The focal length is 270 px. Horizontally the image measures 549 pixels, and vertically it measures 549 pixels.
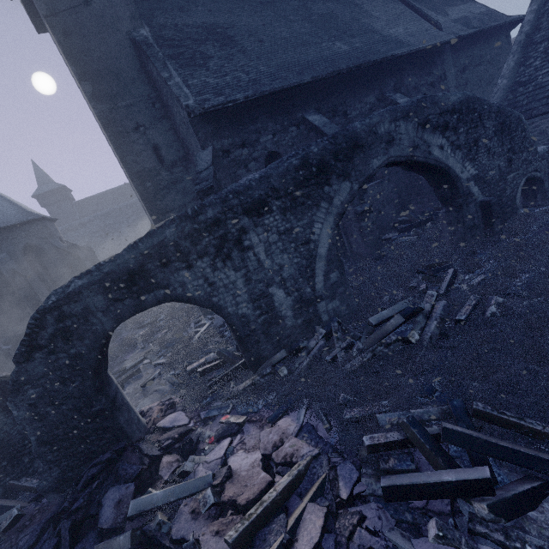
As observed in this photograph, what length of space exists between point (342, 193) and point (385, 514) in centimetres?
605

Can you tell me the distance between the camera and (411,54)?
1238 centimetres

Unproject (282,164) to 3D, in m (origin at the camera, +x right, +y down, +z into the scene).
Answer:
(0.19, -2.54, 6.33)

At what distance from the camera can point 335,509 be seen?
3.63 m

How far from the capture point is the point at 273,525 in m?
3.48

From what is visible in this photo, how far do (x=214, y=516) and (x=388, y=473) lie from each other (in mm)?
2495

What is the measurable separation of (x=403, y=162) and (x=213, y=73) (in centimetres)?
745

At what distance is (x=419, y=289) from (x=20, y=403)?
904 cm

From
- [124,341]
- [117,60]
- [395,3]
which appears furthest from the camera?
[395,3]

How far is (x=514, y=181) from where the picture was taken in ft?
29.0

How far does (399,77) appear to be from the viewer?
483 inches

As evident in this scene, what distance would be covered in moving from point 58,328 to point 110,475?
2846 mm

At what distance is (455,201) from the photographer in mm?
8359

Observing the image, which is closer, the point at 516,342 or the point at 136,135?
the point at 516,342

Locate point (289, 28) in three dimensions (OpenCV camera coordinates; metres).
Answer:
(0.64, -10.51, 11.73)

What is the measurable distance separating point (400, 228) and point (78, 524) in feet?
43.5

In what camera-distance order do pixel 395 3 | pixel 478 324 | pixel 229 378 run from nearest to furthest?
pixel 478 324 < pixel 229 378 < pixel 395 3

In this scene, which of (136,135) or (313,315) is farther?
(136,135)

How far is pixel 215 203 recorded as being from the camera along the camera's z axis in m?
5.92

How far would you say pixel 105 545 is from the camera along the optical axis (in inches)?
159

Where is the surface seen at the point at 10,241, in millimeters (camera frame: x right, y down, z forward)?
(-13686, -1714, 14242)

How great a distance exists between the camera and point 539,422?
11.4ft

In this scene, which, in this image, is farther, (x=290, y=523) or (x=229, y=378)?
(x=229, y=378)
